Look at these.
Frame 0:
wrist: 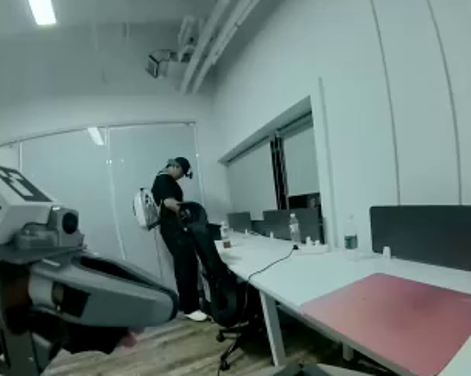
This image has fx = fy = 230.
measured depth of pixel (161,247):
3.07 m.
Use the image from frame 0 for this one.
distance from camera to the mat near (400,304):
0.47 m.
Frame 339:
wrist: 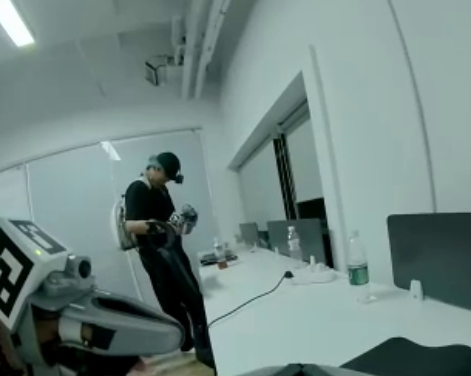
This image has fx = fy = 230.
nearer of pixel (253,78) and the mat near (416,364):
The mat near (416,364).
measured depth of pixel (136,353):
0.17 m.
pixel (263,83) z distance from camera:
1.72 m.
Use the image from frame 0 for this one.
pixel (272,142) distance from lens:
2.32 m.
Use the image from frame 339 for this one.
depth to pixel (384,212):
0.72 m.
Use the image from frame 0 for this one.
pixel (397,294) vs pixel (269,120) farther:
Pixel (269,120).
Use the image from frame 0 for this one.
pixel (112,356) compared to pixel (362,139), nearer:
Pixel (362,139).
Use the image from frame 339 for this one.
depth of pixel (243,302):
0.82 m.
